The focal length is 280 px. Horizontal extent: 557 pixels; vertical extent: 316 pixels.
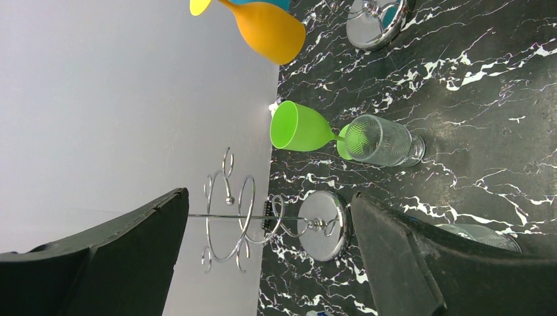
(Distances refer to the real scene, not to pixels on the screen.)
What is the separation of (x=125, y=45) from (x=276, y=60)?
1.268 feet

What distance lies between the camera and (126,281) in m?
0.087

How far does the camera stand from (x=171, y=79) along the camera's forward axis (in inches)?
27.20

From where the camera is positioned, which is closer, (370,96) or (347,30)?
(370,96)

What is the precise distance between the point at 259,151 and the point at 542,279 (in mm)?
773

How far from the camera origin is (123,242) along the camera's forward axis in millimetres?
85

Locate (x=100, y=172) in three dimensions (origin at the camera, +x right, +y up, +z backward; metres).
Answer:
(-0.368, -0.026, -0.602)

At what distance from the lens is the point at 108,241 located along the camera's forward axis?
0.263 ft

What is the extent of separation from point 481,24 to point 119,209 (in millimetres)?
731

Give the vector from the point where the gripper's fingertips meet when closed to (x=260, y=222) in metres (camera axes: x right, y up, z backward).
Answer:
(-0.034, -0.157, -0.653)

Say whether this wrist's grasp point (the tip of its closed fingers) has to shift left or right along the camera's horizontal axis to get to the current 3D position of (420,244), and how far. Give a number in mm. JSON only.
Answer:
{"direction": "right", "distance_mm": 45}

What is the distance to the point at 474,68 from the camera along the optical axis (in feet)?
1.298

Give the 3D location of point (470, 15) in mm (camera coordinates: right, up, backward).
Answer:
(288, 211, -409)

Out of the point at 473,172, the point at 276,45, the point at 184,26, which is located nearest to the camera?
the point at 473,172

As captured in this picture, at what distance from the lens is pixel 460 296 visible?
0.209 ft

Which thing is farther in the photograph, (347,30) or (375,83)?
(347,30)

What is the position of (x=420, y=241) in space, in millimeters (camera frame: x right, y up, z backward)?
(43, -23, -82)

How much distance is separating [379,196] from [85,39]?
67.5 centimetres

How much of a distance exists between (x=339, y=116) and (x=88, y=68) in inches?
21.49

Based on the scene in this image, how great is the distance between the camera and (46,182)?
0.551m

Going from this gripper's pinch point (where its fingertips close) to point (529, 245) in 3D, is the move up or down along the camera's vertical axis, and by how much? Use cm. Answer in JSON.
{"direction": "down", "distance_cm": 8.0}

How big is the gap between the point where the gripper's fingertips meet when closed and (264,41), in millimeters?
352

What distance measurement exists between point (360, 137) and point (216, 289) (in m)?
0.547

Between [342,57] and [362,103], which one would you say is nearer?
[362,103]

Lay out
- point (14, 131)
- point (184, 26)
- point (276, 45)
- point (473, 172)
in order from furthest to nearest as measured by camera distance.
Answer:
point (184, 26) > point (14, 131) > point (276, 45) > point (473, 172)

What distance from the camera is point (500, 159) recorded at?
355 millimetres

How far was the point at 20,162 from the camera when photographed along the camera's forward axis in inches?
20.83
